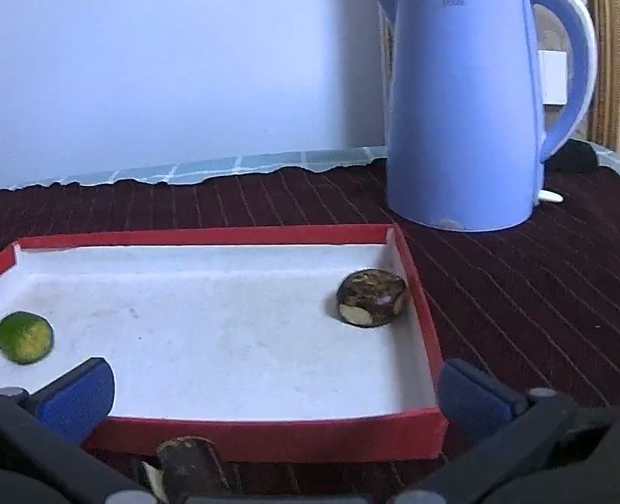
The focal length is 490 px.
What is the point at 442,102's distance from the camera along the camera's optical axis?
403mm

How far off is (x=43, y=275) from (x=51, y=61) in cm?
70.1

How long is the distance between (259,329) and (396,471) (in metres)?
0.136

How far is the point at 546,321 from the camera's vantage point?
29.5cm

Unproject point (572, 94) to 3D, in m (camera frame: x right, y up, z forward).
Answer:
(0.247, 0.144, 0.398)

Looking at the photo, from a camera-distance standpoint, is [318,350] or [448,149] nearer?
[318,350]

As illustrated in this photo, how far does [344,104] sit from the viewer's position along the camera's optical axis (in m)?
0.875

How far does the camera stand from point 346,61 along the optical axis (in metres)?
0.839

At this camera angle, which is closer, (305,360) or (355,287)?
(305,360)

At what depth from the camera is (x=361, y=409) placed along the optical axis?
0.242 meters

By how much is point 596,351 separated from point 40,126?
1.052 metres

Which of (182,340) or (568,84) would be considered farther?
(568,84)

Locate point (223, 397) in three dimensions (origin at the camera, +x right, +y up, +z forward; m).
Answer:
(-0.046, -0.078, 0.254)

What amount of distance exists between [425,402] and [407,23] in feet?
1.066

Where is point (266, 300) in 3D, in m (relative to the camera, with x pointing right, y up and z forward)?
(-0.030, -0.033, 0.339)

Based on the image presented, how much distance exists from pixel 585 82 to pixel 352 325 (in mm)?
307

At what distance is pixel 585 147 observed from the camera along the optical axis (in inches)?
21.50

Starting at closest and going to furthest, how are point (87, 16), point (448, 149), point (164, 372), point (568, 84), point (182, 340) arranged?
1. point (164, 372)
2. point (182, 340)
3. point (448, 149)
4. point (568, 84)
5. point (87, 16)

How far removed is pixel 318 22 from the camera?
2.660 ft

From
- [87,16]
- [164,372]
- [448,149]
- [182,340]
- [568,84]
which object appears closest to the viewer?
[164,372]

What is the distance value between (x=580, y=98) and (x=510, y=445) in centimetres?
42.0

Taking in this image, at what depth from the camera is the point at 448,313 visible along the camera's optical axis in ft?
1.034

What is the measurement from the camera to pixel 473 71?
0.385 meters
